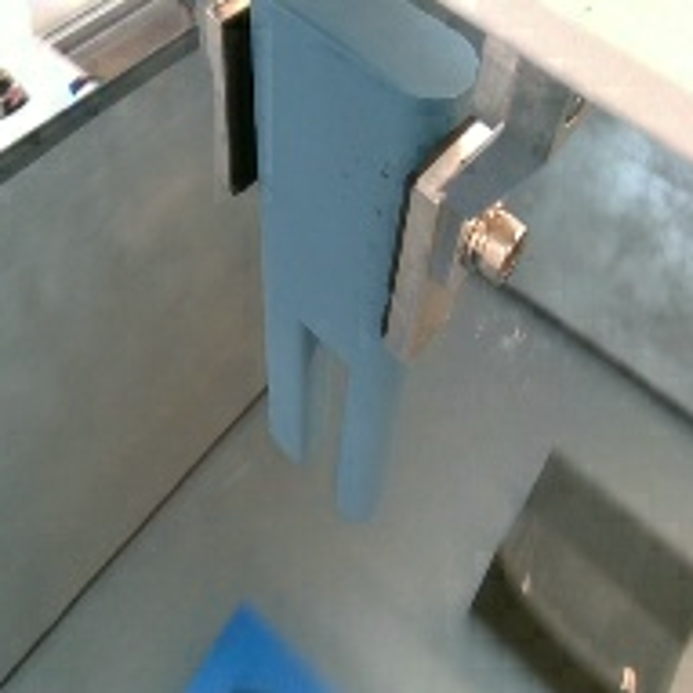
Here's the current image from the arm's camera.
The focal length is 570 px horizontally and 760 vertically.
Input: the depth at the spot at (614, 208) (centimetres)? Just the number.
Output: 52.3
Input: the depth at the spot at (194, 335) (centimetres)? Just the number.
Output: 44.5
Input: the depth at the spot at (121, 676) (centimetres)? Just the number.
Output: 37.0
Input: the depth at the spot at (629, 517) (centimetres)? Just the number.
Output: 41.6
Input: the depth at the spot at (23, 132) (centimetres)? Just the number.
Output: 49.2
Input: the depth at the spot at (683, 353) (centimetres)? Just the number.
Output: 49.9
